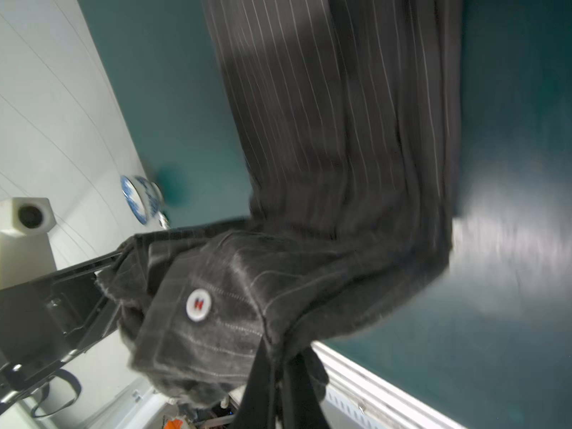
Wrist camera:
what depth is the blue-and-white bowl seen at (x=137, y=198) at 20.7 inches
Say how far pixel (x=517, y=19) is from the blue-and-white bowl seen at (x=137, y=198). 24.0 inches
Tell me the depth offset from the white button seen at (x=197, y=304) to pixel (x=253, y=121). 5.9 inches
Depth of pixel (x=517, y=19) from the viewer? 5.3 inches
